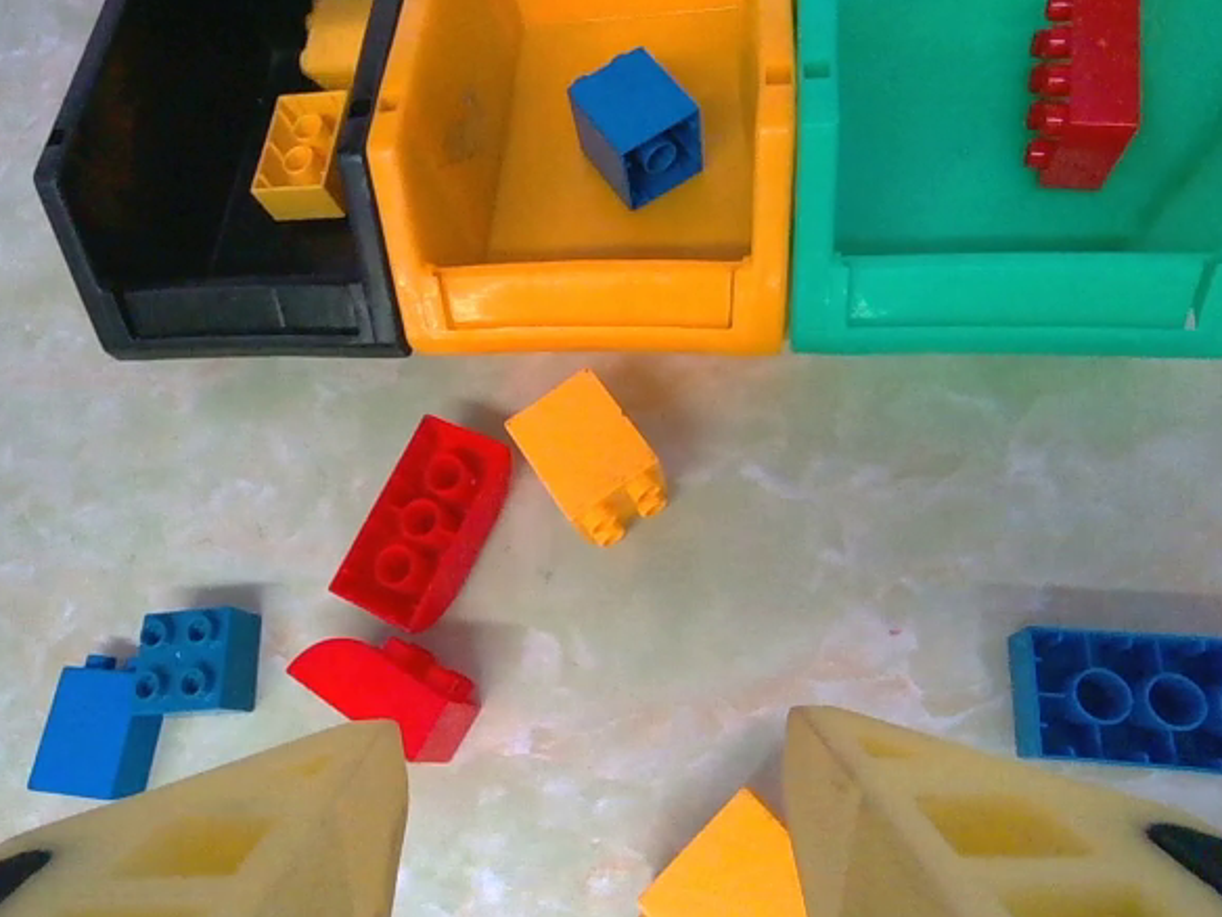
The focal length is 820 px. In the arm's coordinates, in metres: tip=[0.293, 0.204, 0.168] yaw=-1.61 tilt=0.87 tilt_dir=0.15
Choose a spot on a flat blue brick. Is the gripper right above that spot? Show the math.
Flat blue brick: pixel (1126, 702)
Going straight down, the gripper lands at: (710, 773)
Offset right in the picture ≈ 0.106 m
Offset up in the picture ≈ 0.013 m
Picture right, in the arm's axes = (cos(yaw), sin(yaw)) = (cos(-1.61), sin(-1.61)) = (-0.039, -0.999)
Picture up, in the arm's axes = (-sin(yaw), cos(yaw)) = (0.999, -0.039)
Move = offset right * picture right + offset up * picture up = 0.106 * (-0.039, -0.999) + 0.013 * (0.999, -0.039) = (0.009, -0.106) m
Target = tip + move = (0.293, 0.204) + (0.009, -0.106) = (0.302, 0.098) m
Distance to move = sqrt(0.009^2 + (-0.106)^2) = 0.106 m
Lined up (within 0.02 m)? 0.106 >= 0.02, so no
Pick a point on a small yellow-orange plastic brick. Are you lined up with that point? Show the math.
Small yellow-orange plastic brick: pixel (729, 882)
Going straight down, the gripper lands at: (710, 773)
Offset right in the picture ≈ 0.005 m
Offset up in the picture ≈ -0.026 m
Picture right, in the arm's axes = (cos(yaw), sin(yaw)) = (cos(-1.61), sin(-1.61)) = (-0.039, -0.999)
Picture up, in the arm's axes = (-sin(yaw), cos(yaw)) = (0.999, -0.039)
Move = offset right * picture right + offset up * picture up = 0.005 * (-0.039, -0.999) + (-0.026) * (0.999, -0.039) = (-0.026, -0.004) m
Target = tip + move = (0.293, 0.204) + (-0.026, -0.004) = (0.267, 0.200) m
Distance to move = sqrt((-0.026)^2 + (-0.004)^2) = 0.026 m
Lined up (within 0.02 m)? 0.026 >= 0.02, so no
